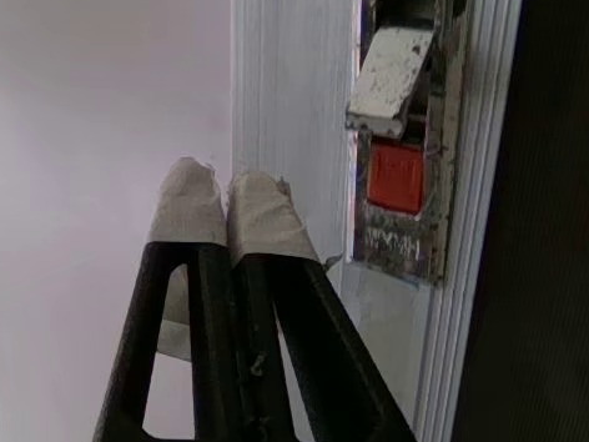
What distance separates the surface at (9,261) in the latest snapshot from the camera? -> About 68.2 cm.
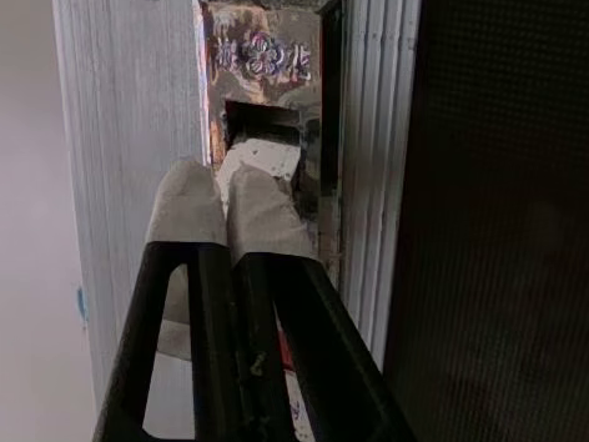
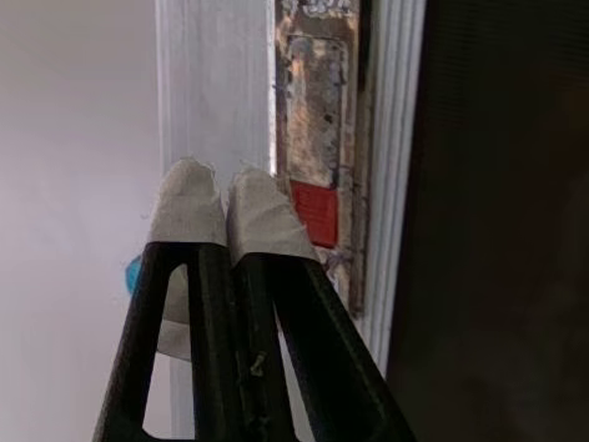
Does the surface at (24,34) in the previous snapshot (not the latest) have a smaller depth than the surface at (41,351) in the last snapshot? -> Yep.
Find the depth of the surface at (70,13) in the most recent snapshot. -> About 49.7 cm.
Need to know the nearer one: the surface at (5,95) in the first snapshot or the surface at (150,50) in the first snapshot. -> The surface at (150,50) in the first snapshot.
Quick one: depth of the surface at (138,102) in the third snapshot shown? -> About 50.0 cm.
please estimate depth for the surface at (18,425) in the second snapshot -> About 62.1 cm.
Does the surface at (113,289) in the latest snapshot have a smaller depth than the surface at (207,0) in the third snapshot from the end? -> Nope.
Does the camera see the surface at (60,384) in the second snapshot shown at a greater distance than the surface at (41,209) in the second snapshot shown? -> Yep.
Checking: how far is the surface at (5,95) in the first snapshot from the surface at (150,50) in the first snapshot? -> About 15.7 cm.
